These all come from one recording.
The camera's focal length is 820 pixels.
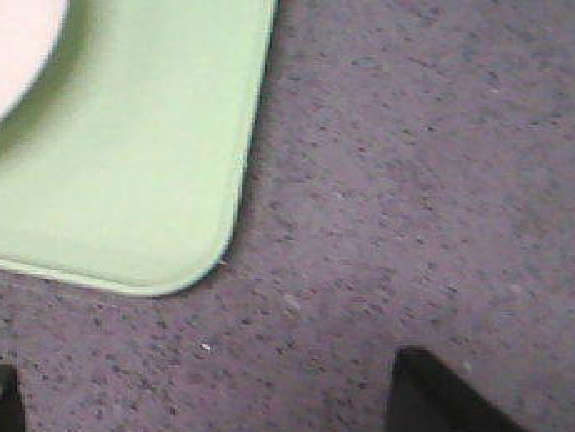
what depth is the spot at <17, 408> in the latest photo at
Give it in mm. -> 101 mm
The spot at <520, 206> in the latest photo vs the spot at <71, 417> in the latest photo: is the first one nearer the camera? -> no
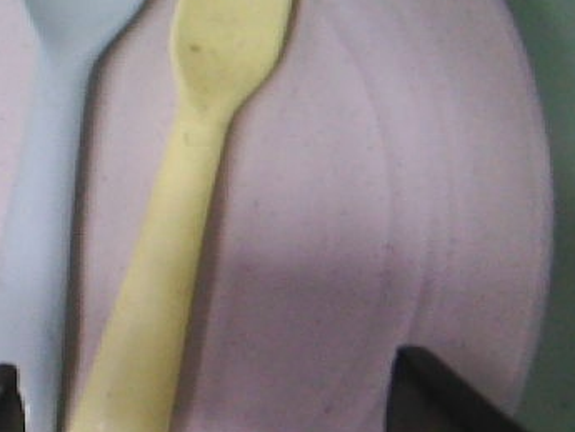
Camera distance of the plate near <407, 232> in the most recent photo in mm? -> 185 mm
